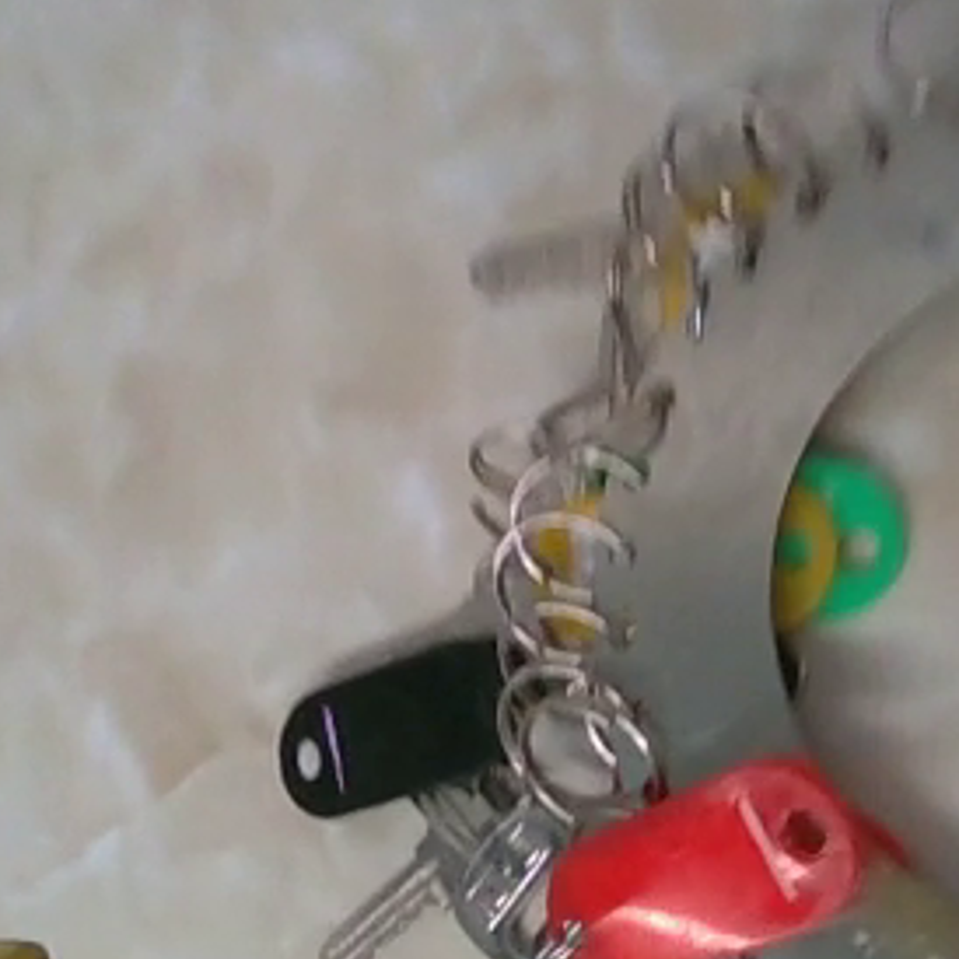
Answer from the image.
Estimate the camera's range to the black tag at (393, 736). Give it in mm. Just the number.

225

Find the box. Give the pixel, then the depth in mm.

can't see any box

